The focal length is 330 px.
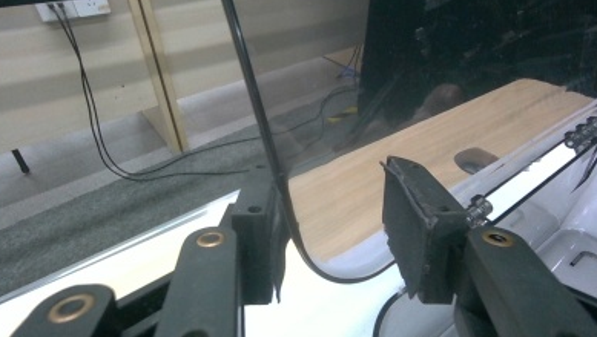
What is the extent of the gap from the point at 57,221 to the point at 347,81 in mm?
1348

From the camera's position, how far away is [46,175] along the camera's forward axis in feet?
4.32

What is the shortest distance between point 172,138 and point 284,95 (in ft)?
4.46

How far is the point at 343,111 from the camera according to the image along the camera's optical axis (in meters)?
0.12

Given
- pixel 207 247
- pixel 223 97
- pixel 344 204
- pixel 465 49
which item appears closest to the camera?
pixel 207 247

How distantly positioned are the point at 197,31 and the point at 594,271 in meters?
1.23

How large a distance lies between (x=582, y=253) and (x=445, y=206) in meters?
0.21

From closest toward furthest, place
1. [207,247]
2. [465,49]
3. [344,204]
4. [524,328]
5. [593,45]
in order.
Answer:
1. [524,328]
2. [207,247]
3. [344,204]
4. [465,49]
5. [593,45]

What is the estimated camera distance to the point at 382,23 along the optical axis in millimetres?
119

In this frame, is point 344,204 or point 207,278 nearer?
point 207,278

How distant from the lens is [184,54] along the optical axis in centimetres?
118.9

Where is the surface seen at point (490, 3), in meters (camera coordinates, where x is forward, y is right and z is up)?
(0.151, 0.089, 0.076)

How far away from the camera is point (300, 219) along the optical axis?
0.349 ft

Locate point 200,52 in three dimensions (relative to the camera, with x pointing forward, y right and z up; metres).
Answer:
(1.218, -0.360, 0.425)

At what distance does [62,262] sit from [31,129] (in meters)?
0.42

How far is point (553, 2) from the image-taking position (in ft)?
0.56

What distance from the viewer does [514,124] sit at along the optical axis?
17.5cm

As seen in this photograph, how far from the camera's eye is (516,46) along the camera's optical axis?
0.17m

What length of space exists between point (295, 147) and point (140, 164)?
4.626 feet

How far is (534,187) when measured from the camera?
137 mm

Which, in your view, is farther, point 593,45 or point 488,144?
point 593,45

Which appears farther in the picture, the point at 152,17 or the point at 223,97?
the point at 223,97

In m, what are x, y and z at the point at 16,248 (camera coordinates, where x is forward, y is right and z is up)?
(1.064, -0.895, -0.255)
